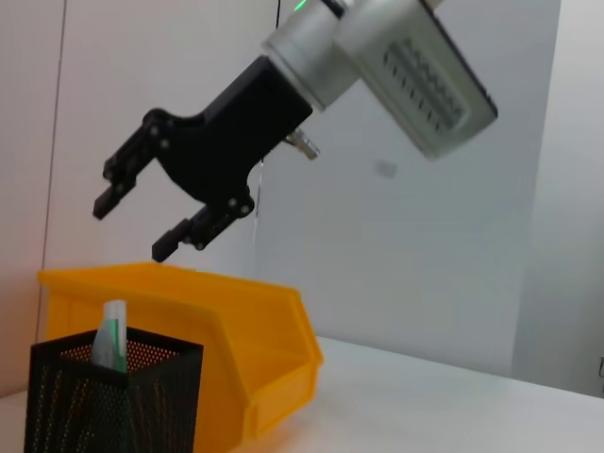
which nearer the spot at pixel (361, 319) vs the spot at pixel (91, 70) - The spot at pixel (91, 70).
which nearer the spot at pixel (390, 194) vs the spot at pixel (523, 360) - The spot at pixel (390, 194).
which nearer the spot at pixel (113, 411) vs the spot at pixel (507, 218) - The spot at pixel (113, 411).
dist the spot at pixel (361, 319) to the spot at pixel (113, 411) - 57.4 cm.
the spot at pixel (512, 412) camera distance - 61.9 cm.
